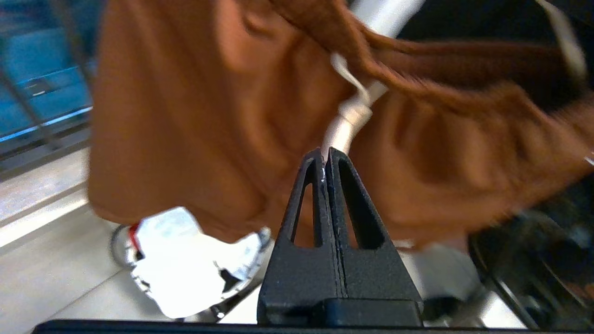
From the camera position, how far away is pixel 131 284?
1069mm

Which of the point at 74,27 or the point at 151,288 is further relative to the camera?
the point at 151,288

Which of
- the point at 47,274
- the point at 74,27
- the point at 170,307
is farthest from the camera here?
the point at 47,274

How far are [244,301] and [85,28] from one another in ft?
2.634

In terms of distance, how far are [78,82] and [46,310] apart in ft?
2.468

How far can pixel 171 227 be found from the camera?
824mm

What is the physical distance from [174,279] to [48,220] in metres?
0.495

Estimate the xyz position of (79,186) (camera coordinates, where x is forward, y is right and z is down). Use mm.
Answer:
(894, -637, 52)

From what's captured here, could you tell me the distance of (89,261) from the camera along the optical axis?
1.049 m

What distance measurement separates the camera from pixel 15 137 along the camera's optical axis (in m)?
0.772

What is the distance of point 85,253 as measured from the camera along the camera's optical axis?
1.051 metres

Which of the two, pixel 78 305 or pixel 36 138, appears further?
pixel 78 305

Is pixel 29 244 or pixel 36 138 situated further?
pixel 29 244

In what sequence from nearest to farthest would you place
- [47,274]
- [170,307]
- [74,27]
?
[74,27] → [170,307] → [47,274]

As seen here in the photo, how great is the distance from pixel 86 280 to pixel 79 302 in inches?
2.71

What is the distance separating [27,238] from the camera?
0.974m

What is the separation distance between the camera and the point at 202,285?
2.674 ft

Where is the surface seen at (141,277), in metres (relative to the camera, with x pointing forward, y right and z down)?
(0.829, -0.421, 0.299)

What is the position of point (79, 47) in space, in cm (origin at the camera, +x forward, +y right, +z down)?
(64.7, -46.0, -26.2)

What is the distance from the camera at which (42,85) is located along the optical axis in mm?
685

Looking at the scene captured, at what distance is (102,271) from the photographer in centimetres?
105.5

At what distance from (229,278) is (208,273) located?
0.058m

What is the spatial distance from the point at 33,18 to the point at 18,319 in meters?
0.917
